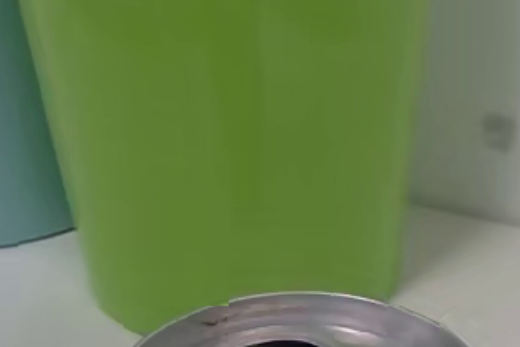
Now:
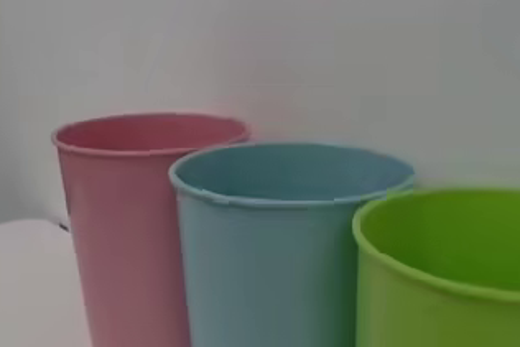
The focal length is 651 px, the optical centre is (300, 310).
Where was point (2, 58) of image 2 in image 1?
out of view
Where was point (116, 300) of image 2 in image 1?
out of view
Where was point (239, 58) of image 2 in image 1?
out of view
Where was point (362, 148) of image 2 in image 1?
out of view
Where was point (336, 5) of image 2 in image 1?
out of view
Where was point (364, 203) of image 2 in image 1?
out of view
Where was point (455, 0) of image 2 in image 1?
out of view
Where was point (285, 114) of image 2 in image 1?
out of view
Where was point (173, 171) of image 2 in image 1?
out of view
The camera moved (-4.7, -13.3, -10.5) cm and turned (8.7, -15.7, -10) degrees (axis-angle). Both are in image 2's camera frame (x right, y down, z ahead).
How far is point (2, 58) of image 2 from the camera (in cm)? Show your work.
Match in image 1: out of view, so can't triangulate
Estimated depth ≈ 94.4 cm
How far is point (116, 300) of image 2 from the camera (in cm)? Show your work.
Match in image 1: out of view, so can't triangulate
Estimated depth ≈ 53.4 cm
